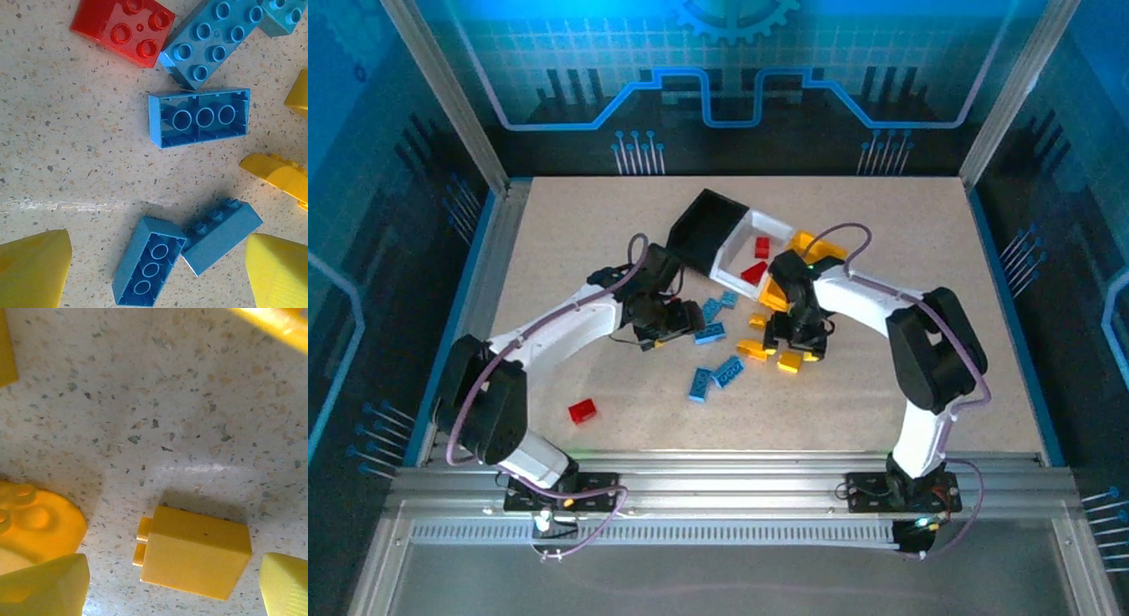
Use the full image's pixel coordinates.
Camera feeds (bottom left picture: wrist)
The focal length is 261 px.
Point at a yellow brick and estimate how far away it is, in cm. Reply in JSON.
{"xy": [195, 553], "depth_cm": 9.7}
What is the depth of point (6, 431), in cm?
9.8
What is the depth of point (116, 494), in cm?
10.7
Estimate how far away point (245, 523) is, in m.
0.10
